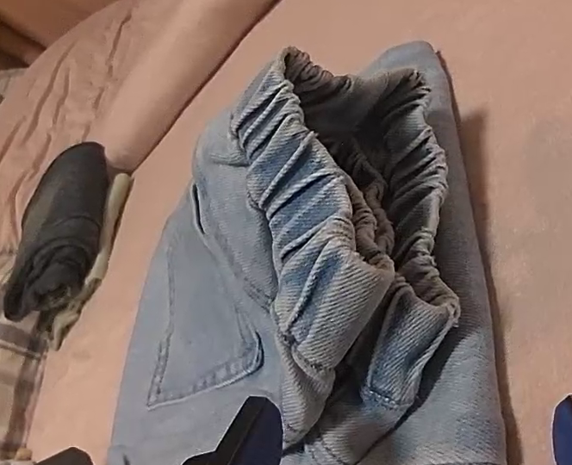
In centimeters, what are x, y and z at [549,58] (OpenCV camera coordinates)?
(9.0, -6.4, 16.6)

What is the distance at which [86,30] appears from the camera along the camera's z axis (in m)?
1.158

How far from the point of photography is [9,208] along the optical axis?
92.8 centimetres

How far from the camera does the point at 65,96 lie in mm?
1047

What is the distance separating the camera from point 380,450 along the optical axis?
133 millimetres

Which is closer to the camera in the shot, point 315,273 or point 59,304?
point 315,273

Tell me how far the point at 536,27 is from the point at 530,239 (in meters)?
0.095

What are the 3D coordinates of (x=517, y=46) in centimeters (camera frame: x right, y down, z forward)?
(8.5, -7.3, 18.3)

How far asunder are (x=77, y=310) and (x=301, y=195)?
657mm

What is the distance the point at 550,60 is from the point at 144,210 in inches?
19.22

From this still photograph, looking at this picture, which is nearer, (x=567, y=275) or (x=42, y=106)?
(x=567, y=275)

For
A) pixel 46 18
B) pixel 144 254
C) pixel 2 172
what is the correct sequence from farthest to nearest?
pixel 46 18, pixel 2 172, pixel 144 254

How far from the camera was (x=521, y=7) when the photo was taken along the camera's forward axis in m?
0.192

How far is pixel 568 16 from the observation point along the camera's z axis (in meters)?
0.166

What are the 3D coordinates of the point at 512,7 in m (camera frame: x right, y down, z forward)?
(0.090, -0.097, 0.197)

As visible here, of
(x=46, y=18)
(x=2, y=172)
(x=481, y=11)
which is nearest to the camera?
(x=481, y=11)

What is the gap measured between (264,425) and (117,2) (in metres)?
1.337

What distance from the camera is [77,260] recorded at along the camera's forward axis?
2.121ft

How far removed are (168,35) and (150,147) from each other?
15.7 centimetres

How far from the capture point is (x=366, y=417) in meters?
0.136

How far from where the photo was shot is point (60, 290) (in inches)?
26.10

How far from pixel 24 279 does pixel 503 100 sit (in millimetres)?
663
